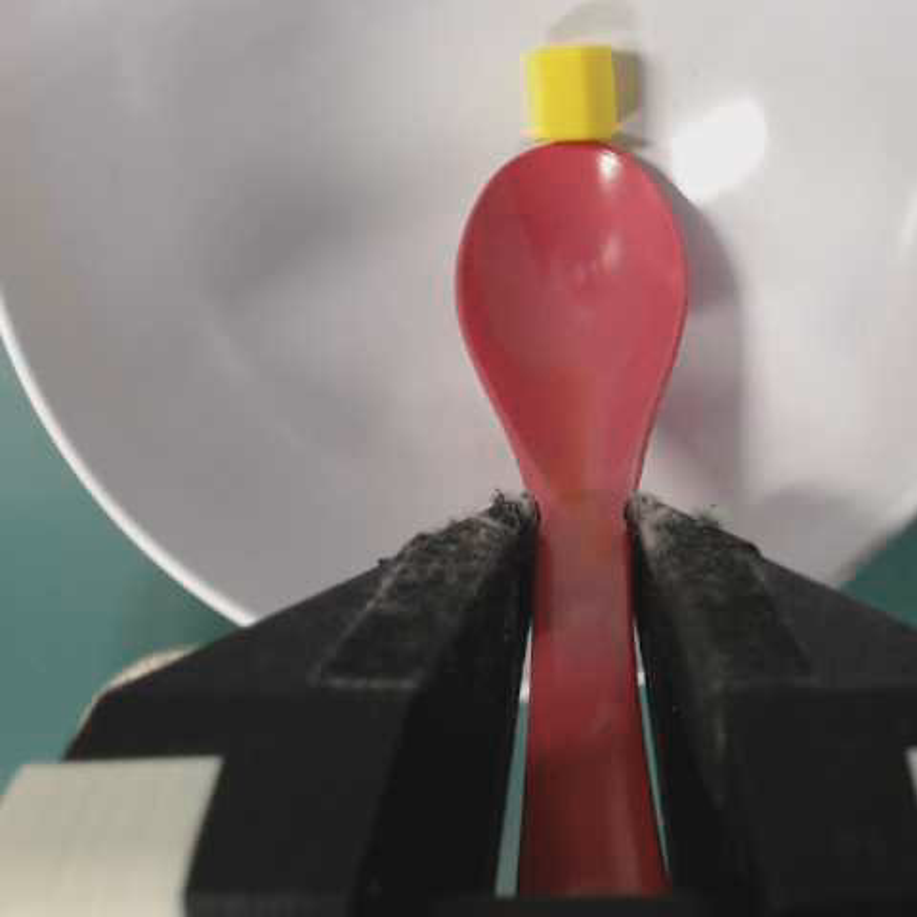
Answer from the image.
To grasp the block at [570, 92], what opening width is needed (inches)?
About 0.6 in.
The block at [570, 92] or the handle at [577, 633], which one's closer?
The handle, I think.
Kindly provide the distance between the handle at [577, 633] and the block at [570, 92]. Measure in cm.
9.8 cm
